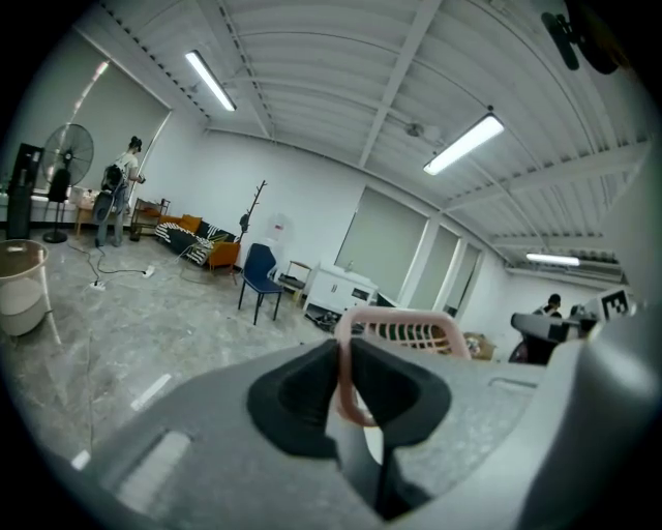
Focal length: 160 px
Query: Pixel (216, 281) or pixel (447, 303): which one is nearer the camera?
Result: Pixel (216, 281)
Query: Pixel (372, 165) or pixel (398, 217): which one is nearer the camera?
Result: Pixel (372, 165)
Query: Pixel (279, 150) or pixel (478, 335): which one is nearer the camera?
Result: Pixel (478, 335)
